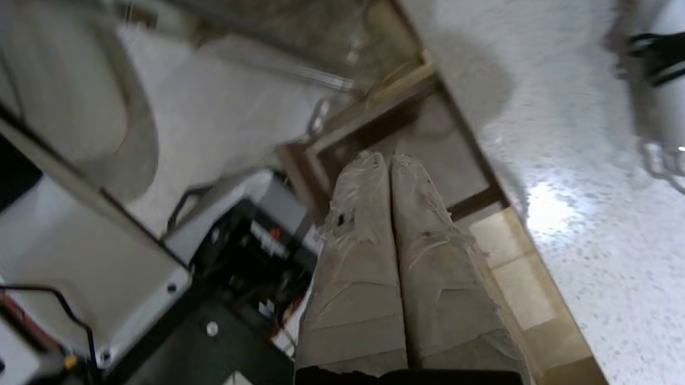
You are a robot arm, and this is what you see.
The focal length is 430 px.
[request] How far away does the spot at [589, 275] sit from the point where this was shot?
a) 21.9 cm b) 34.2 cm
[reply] b
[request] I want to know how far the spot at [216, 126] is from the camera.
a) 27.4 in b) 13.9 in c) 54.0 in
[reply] c
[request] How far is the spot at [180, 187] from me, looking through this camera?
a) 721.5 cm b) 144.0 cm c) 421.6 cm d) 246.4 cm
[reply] b
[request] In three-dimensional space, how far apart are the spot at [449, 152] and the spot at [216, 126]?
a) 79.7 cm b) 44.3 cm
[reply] a
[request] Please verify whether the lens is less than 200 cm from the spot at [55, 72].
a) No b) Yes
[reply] b
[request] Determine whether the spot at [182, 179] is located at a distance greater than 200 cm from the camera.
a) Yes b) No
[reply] b
